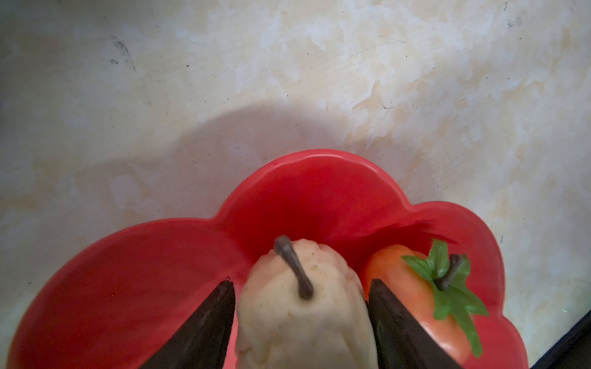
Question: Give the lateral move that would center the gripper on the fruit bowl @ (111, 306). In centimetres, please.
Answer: Maybe 7.2 cm to the left.

